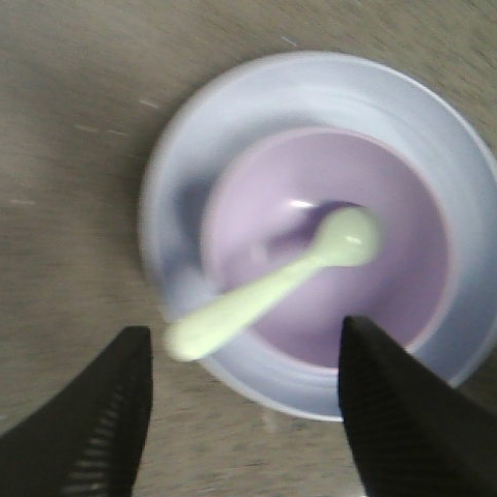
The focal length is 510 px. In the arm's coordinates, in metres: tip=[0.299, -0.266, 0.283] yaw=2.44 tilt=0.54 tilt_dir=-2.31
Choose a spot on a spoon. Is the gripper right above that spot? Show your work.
Spoon: pixel (274, 286)
Going straight down, the gripper lands at: (231, 325)
Gap right in the picture ≈ 0.022 m
Gap up in the picture ≈ 0.019 m
Picture right, in the arm's axes = (cos(yaw), sin(yaw)) = (cos(2.44), sin(2.44)) = (-0.764, 0.645)
Picture up, in the arm's axes = (-sin(yaw), cos(yaw)) = (-0.645, -0.764)
Move = gap right · picture right + gap up · picture up = 0.022 · (-0.764, 0.645) + 0.019 · (-0.645, -0.764) = (-0.029, 0.000) m
Goal = tip + move = (0.299, -0.266) + (-0.029, 0.000) = (0.270, -0.266) m
Length of the move = √((-0.029)² + 0.000²) = 0.029 m
Lined up (within 0.02 m)? 0.029 ≥ 0.02, so no
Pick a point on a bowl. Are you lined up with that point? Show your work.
Bowl: pixel (390, 238)
Going straight down, the gripper lands at: (231, 325)
Gap right in the picture ≈ 0.094 m
Gap up in the picture ≈ 0.050 m
Picture right, in the arm's axes = (cos(yaw), sin(yaw)) = (cos(2.44), sin(2.44)) = (-0.764, 0.645)
Picture up, in the arm's axes = (-sin(yaw), cos(yaw)) = (-0.645, -0.764)
Move = gap right · picture right + gap up · picture up = 0.094 · (-0.764, 0.645) + 0.050 · (-0.645, -0.764) = (-0.104, 0.022) m
Goal = tip + move = (0.299, -0.266) + (-0.104, 0.022) = (0.195, -0.244) m
Length of the move = √((-0.104)² + 0.022²) = 0.106 m
Lined up (within 0.02 m)? 0.106 ≥ 0.02, so no
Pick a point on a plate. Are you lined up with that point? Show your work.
Plate: pixel (483, 187)
Going straight down, the gripper lands at: (231, 325)
Gap right in the picture ≈ 0.150 m
Gap up in the picture ≈ 0.081 m
Picture right, in the arm's axes = (cos(yaw), sin(yaw)) = (cos(2.44), sin(2.44)) = (-0.764, 0.645)
Picture up, in the arm's axes = (-sin(yaw), cos(yaw)) = (-0.645, -0.764)
Move = gap right · picture right + gap up · picture up = 0.150 · (-0.764, 0.645) + 0.081 · (-0.645, -0.764) = (-0.167, 0.035) m
Goal = tip + move = (0.299, -0.266) + (-0.167, 0.035) = (0.132, -0.231) m
Length of the move = √((-0.167)² + 0.035²) = 0.171 m
Lined up (within 0.02 m)? 0.171 ≥ 0.02, so no
